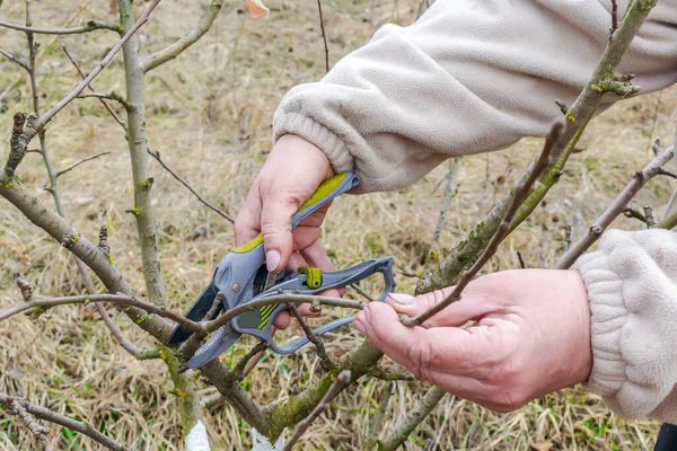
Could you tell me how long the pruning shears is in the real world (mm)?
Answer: 212 millimetres.
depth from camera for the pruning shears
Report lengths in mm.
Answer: 928 millimetres.
